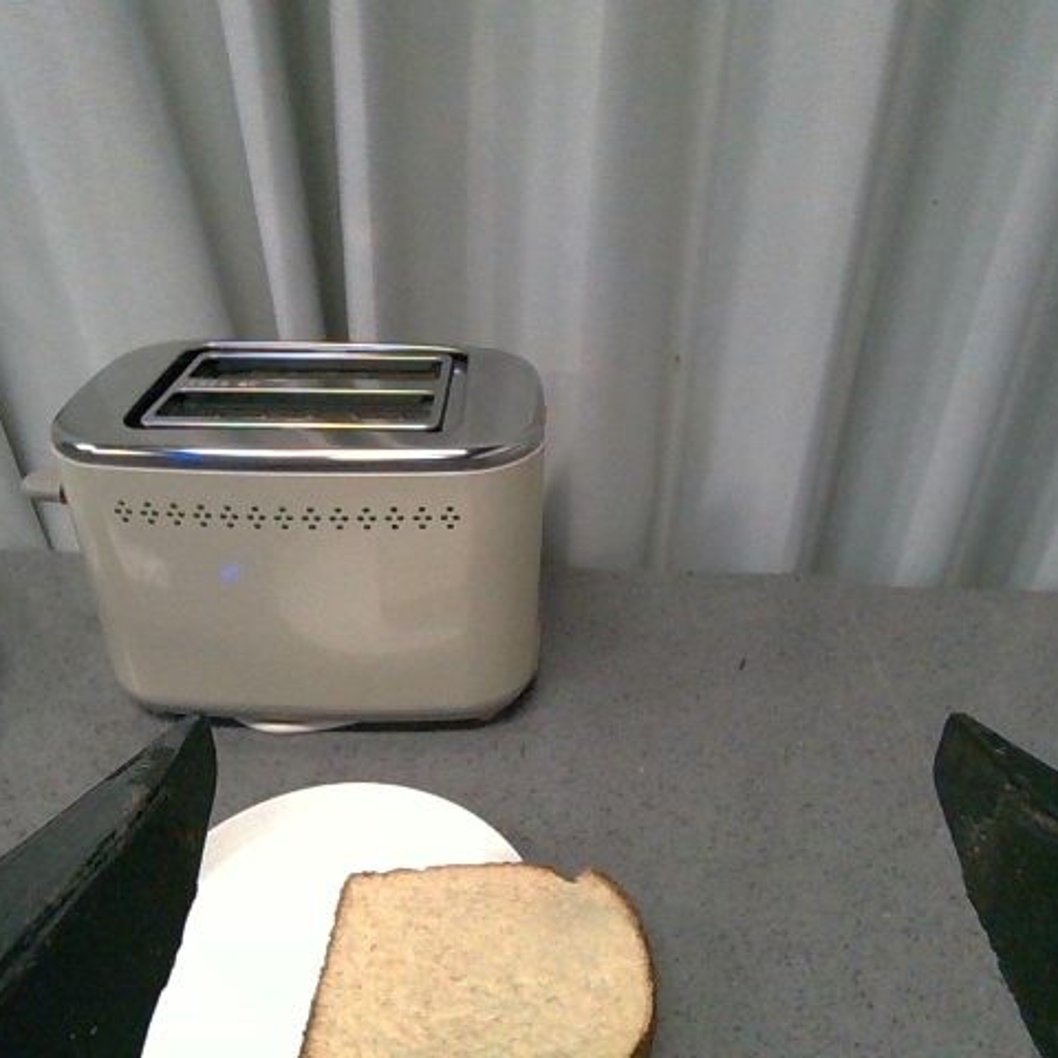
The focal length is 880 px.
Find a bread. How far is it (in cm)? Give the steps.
Position in the image: (492, 959)
Endpoints: (325, 961), (649, 961)
Size in the image = 649 - 325 = 324 px
Real size ≈ 13.4 cm
Distance from the camera = focal length × real size / size in the image = 880 × 13.4 / 324 = 36.4 cm
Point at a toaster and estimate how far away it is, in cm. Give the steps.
Position in the image: (311, 519)
Endpoints: (78, 535), (541, 535)
Size in the image = 541 - 78 = 463 px
Real size ≈ 23.9 cm
Distance from the camera = focal length × real size / size in the image = 880 × 23.9 / 463 = 45.4 cm
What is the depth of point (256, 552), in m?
0.438
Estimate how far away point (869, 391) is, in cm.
61.6
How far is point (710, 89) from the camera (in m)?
0.535
